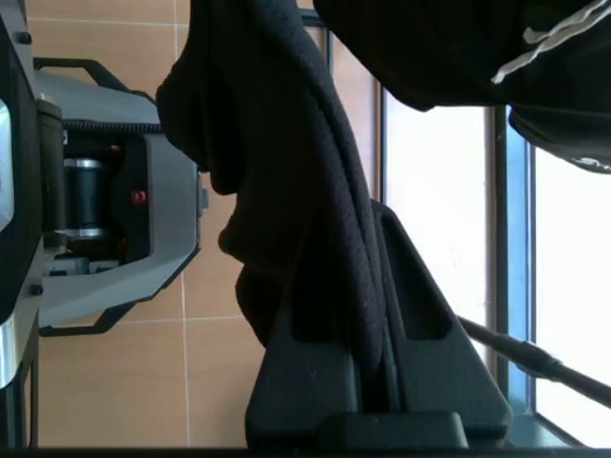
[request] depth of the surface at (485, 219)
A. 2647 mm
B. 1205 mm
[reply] B
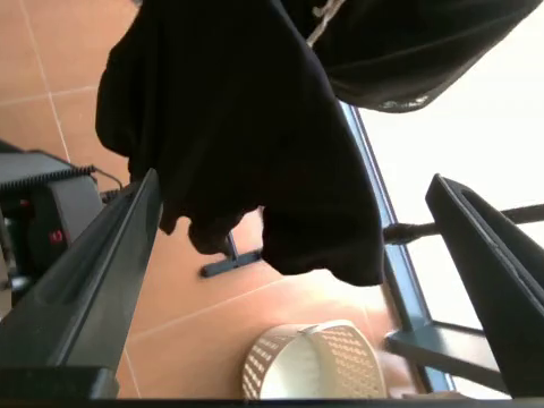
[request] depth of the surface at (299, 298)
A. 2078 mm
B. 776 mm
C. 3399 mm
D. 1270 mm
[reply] D
